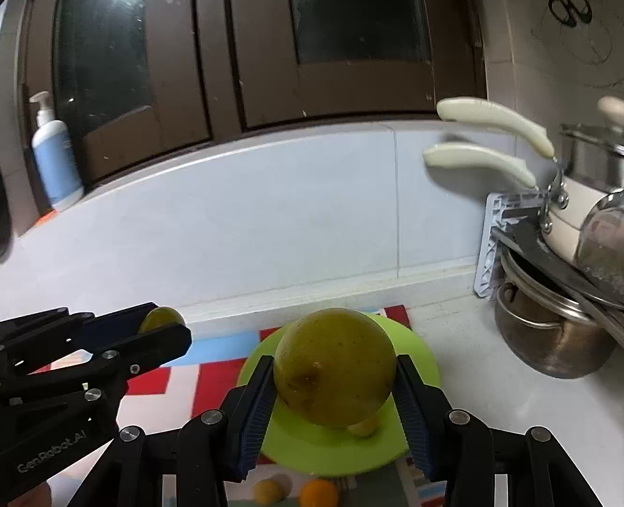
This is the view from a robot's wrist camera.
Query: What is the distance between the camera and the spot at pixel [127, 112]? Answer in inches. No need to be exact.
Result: 13
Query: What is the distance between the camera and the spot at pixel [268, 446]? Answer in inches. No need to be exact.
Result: 9
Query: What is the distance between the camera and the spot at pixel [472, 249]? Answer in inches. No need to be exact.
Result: 15
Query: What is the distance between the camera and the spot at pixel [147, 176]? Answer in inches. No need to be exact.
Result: 12
